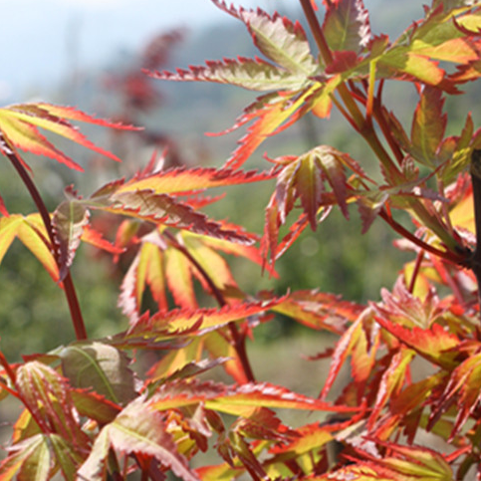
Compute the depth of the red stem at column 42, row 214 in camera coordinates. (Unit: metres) 0.373 m
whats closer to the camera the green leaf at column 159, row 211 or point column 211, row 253 the green leaf at column 159, row 211
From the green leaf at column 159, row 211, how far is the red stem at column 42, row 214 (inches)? 1.5 in
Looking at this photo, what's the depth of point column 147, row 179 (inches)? 15.2 in
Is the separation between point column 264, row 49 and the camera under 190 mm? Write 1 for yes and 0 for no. 0
